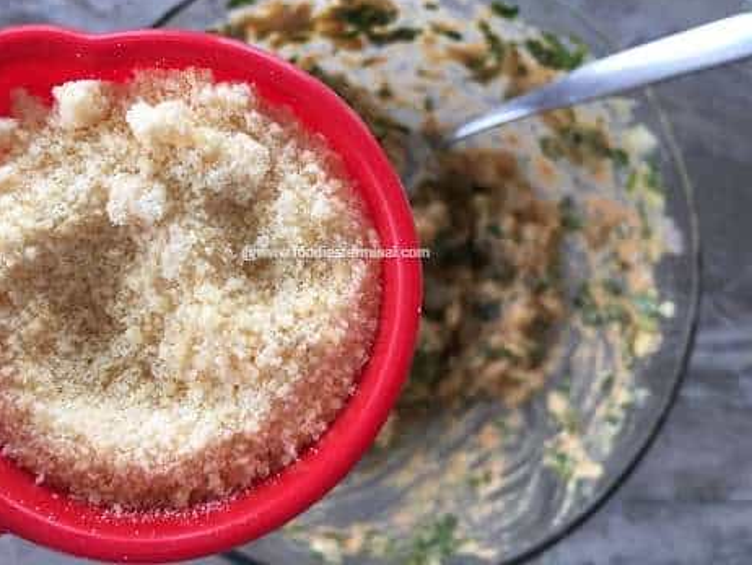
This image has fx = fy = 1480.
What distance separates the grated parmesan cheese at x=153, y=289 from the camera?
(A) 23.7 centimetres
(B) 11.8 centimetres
A

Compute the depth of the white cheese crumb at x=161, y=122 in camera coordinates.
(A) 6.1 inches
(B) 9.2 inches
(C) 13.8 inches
B

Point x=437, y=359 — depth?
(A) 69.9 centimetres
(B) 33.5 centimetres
B

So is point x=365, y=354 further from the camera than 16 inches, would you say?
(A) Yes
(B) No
B

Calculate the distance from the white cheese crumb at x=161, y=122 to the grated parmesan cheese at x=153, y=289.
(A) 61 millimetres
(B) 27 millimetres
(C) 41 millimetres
B

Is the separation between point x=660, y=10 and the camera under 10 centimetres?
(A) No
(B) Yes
A

